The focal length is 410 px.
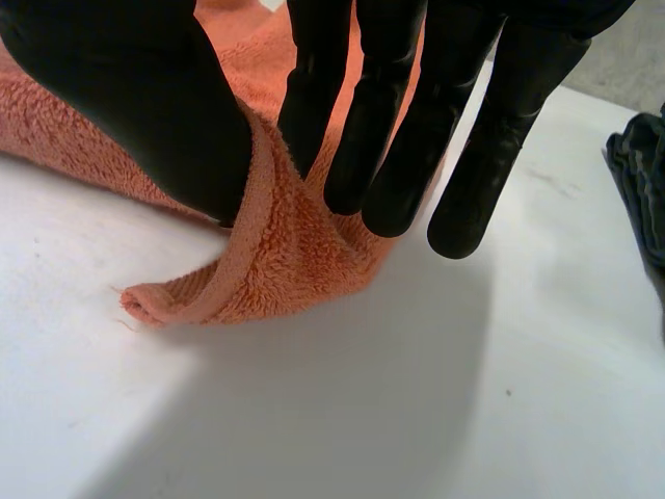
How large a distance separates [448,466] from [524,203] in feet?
0.56

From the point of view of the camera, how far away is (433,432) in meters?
0.11

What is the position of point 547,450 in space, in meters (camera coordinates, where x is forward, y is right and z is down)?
(0.113, 0.061, 0.057)

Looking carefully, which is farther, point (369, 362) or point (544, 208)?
point (544, 208)

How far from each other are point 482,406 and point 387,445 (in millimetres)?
34

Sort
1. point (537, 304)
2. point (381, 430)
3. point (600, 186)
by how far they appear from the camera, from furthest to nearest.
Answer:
point (600, 186)
point (537, 304)
point (381, 430)

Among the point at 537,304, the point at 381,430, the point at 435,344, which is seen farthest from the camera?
the point at 537,304

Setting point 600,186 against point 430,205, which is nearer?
point 430,205

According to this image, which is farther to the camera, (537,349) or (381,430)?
(537,349)

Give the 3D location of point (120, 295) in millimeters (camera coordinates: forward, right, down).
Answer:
(121, -62, 15)

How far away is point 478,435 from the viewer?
112 mm

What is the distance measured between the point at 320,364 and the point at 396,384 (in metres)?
0.02

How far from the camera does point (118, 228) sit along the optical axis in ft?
0.47

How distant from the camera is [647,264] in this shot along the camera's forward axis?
206 mm

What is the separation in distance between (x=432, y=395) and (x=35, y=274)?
0.399 ft

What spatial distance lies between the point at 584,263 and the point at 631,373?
6.6 cm

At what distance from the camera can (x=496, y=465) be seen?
106 mm

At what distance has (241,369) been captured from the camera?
0.365 feet

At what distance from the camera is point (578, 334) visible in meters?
0.15

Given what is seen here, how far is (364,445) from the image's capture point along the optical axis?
0.337 ft

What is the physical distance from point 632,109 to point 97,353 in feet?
2.23

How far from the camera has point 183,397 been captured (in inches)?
4.01

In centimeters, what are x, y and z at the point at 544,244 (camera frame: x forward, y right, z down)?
(20.1, 10.7, -0.1)
